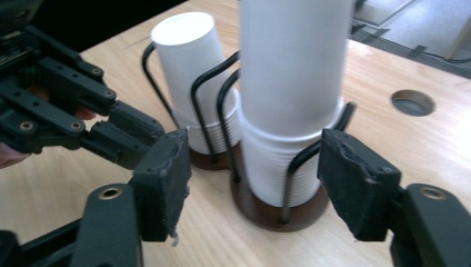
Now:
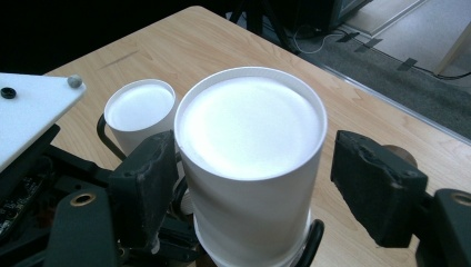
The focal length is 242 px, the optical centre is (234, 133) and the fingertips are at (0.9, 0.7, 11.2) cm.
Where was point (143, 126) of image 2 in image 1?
[189, 40]
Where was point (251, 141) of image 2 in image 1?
out of view
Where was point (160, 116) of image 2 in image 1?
[203, 32]
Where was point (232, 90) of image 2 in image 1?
out of view
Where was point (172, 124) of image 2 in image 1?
[213, 41]
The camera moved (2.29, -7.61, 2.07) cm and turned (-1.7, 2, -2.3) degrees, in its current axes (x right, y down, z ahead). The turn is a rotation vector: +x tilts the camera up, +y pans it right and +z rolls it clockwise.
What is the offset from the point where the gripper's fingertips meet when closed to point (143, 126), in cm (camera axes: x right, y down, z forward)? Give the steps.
In image 1: (189, 40)
Lens distortion: small
Corrected for the turn = (189, 40) rotated by (1.7, -2, 2.3) degrees = (184, 29)
Parallax in y = 29 - 126 = -97 px
Pixels from centre = 29 - 133 = -104 px
Depth = (focal length * move down - pixels from centre * move ahead) / parallax = (242 * (-7.61) - (-104) * 2.07) / (-97) = (-1841.62 - (-215.28)) / (-97) = -1626.34 / (-97) = 16.8 cm
Right of the camera = (x - centre x) * depth / focal length = (143 - 234) * 16.8 / 242 = -6.3 cm
Down from the camera = (y - centre y) * depth / focal length = (126 - 133) * 16.8 / 242 = -0.5 cm
Offset = (right, down, depth) - fingertips = (-6.3, -0.5, 16.8) - (0.9, 0.7, 11.2) = (-7.2, -1.2, 5.6) cm
Between the fingers? no
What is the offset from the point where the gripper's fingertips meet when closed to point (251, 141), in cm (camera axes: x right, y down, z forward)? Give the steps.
In image 1: out of view, so can't triangulate
Depth ≈ 8.5 cm
Right of the camera = (x - centre x) * depth / focal length = (251 - 234) * 8.5 / 242 = 0.6 cm
Down from the camera = (y - centre y) * depth / focal length = (141 - 133) * 8.5 / 242 = 0.3 cm
Offset = (right, down, depth) - fingertips = (0.6, 0.3, 8.5) - (0.9, 0.7, 11.2) = (-0.3, -0.4, -2.7) cm
Between the fingers? maybe
